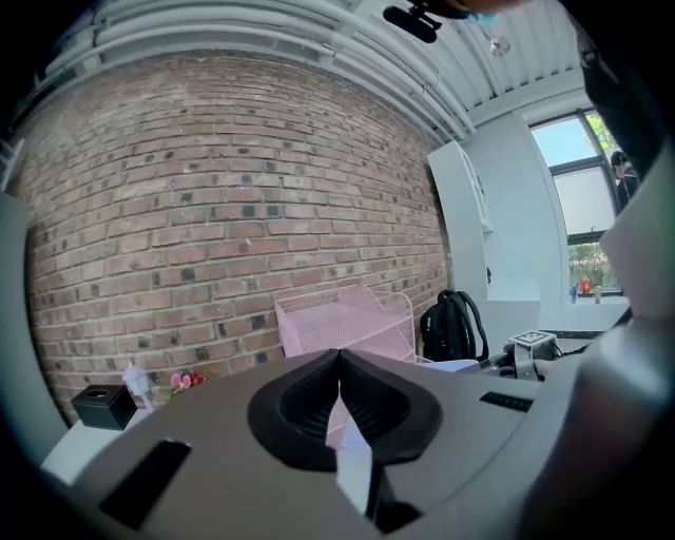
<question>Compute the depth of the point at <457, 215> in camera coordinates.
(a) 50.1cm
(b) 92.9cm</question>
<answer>(b)</answer>
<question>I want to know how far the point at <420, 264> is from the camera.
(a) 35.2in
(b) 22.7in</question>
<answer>(a)</answer>
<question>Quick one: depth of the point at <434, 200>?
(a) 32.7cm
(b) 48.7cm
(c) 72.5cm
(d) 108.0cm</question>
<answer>(d)</answer>
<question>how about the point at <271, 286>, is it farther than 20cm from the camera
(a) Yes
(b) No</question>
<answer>(a)</answer>
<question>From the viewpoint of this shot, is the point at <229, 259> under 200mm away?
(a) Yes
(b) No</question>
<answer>(b)</answer>
